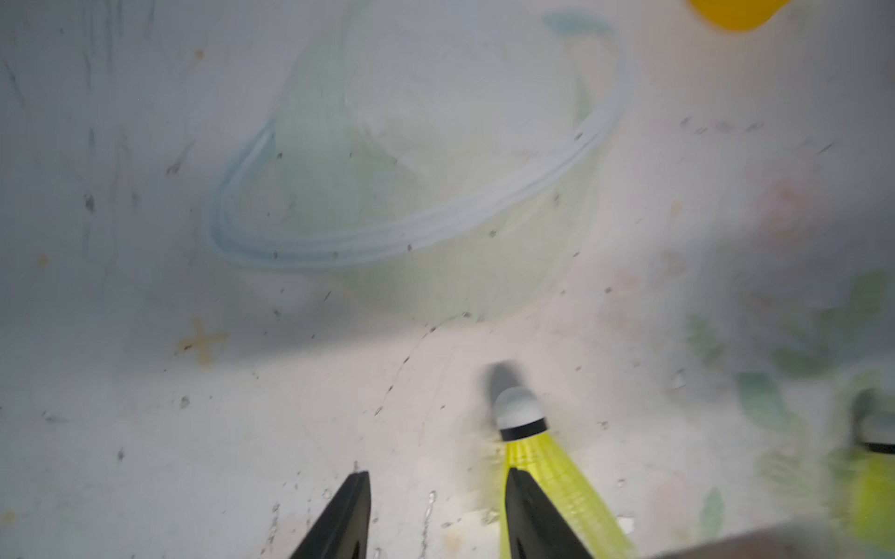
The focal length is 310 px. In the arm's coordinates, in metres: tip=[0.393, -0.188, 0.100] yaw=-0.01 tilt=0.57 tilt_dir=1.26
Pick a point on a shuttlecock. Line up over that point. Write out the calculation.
Shuttlecock: pixel (536, 455)
Spot straight below the gripper: (409, 403)
Error right in the picture ≈ 0.076 m
Error up in the picture ≈ -0.032 m
Picture right, in the arm's axes = (cos(yaw), sin(yaw)) = (cos(-0.01), sin(-0.01)) = (1.000, -0.010)
Picture up, in the arm's axes = (-sin(yaw), cos(yaw)) = (0.010, 1.000)
Move = error right × picture right + error up × picture up = 0.076 × (1.000, -0.010) + (-0.032) × (0.010, 1.000) = (0.076, -0.033) m
New position = tip + move = (0.393, -0.188) + (0.076, -0.033) = (0.469, -0.221) m
Length of the move = √(0.076² + (-0.033)²) = 0.083 m
Already lined up (within 0.02 m)? 0.083 ≥ 0.02, so no
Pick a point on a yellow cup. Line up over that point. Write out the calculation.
Yellow cup: pixel (734, 20)
Spot straight below the gripper: (409, 403)
Error right in the picture ≈ 0.210 m
Error up in the picture ≈ 0.229 m
Picture right, in the arm's axes = (cos(yaw), sin(yaw)) = (cos(-0.01), sin(-0.01)) = (1.000, -0.010)
Picture up, in the arm's axes = (-sin(yaw), cos(yaw)) = (0.010, 1.000)
Move = error right × picture right + error up × picture up = 0.210 × (1.000, -0.010) + 0.229 × (0.010, 1.000) = (0.212, 0.227) m
New position = tip + move = (0.393, -0.188) + (0.212, 0.227) = (0.605, 0.039) m
Length of the move = √(0.212² + 0.227²) = 0.311 m
Already lined up (within 0.02 m)? 0.311 ≥ 0.02, so no
